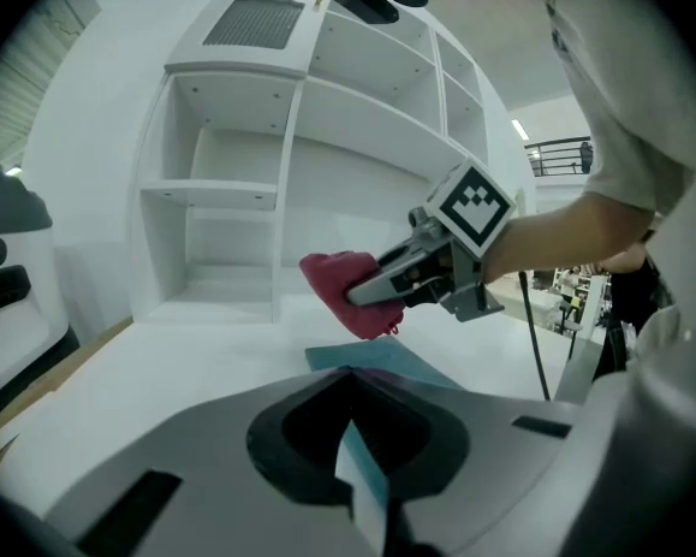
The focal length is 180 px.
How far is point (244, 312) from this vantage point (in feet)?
1.094

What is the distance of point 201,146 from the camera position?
363mm

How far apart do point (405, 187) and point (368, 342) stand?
676 millimetres

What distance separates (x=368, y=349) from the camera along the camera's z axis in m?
0.261

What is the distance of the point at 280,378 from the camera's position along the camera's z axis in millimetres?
192

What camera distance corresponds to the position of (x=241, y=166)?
441mm

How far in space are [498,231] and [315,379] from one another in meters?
0.181

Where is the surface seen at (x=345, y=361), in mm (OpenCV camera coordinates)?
(-3, 110, 228)

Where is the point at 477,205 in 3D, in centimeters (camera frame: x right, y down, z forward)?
(11.1, -6.2, 12.9)

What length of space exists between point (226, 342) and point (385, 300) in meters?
0.247

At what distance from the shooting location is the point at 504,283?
0.918 m

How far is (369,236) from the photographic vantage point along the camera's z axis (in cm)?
68.0

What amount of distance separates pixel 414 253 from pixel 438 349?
0.676 ft

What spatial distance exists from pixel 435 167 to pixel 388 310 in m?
0.674

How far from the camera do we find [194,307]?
31.6 cm

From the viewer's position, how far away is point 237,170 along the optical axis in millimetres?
439

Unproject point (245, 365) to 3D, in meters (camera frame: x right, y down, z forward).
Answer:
(-0.132, 0.113, 0.203)

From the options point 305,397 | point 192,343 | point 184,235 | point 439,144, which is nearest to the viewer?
point 305,397

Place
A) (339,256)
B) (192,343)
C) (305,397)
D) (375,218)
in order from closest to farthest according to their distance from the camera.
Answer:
(305,397), (339,256), (192,343), (375,218)

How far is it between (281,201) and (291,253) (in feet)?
0.953

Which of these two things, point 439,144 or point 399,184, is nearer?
point 439,144

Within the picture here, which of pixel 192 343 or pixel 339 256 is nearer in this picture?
pixel 339 256

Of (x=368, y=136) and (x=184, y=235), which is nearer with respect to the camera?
(x=184, y=235)
